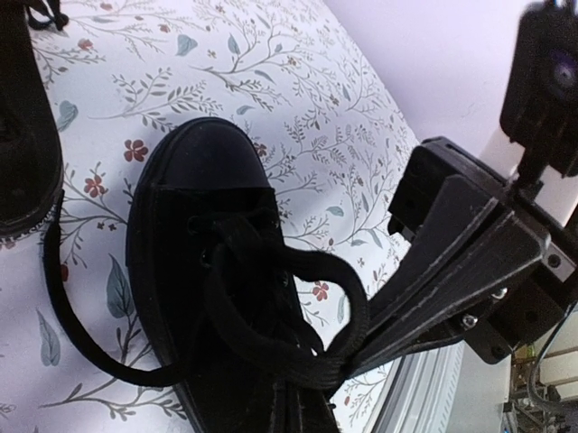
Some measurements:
**Question:** In terms of distance to the camera, which is greater: the spot at pixel x=293, y=80 or the spot at pixel x=395, y=392?
**Answer:** I'd go with the spot at pixel x=293, y=80.

**Question:** Please compare the spot at pixel x=414, y=345 and the spot at pixel x=272, y=175 and say which is nearer to the camera.
**Answer:** Going with the spot at pixel x=414, y=345.

**Question:** Under 6 centimetres from the camera, the spot at pixel x=452, y=298?
**Answer:** No.

**Question:** how far away is the spot at pixel x=200, y=243 from the camera in this shot
No need to be exact.
**Answer:** Its depth is about 14 centimetres.

**Question:** What's the depth to the spot at pixel x=179, y=171? No need to be exact.
**Answer:** The depth is 14 centimetres.

